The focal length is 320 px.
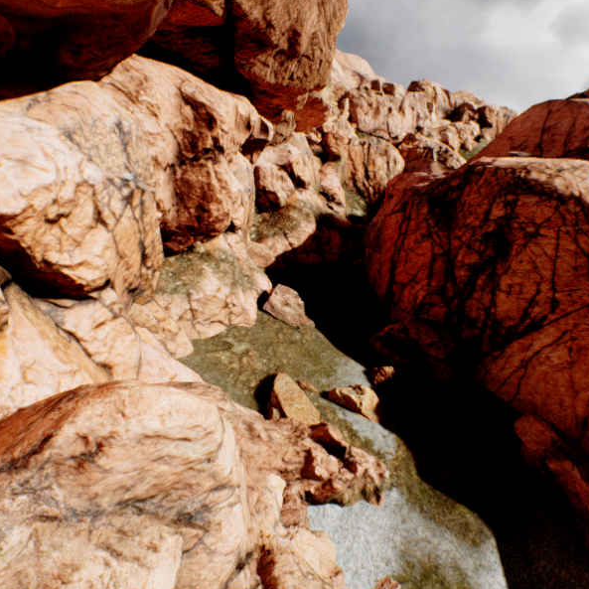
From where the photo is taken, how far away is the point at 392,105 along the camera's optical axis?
56.6 metres

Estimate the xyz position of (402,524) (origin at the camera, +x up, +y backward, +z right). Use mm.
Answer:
(-7914, -10823, 3717)

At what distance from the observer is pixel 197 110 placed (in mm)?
14155

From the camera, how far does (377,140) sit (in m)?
44.5

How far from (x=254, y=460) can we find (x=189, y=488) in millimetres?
4046

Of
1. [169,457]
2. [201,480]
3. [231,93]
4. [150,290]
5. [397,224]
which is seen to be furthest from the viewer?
[397,224]

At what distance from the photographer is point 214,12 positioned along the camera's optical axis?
15154mm

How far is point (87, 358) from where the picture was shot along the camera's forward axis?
29.5 ft

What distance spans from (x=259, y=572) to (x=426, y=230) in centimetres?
1939

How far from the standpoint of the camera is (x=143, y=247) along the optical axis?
1150cm

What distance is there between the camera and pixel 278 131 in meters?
30.6

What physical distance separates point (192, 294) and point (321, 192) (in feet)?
80.5

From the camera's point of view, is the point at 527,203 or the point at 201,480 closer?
the point at 201,480

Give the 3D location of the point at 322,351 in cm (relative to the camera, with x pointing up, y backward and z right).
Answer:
(-326, -1823, 160)

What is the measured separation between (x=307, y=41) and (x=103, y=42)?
15.0 metres

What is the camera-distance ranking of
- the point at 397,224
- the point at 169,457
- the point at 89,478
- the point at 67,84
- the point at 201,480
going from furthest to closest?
the point at 397,224 > the point at 67,84 > the point at 201,480 > the point at 169,457 > the point at 89,478

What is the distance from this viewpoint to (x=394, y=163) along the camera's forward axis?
44.4 metres

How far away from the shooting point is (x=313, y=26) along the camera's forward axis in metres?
19.4

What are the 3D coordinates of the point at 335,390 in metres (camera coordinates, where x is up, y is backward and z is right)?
(-4.58, -15.05, 1.94)

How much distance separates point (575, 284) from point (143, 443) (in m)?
19.8

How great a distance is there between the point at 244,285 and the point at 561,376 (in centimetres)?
1730

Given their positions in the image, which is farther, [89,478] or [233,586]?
[233,586]

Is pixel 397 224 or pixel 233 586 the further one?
pixel 397 224
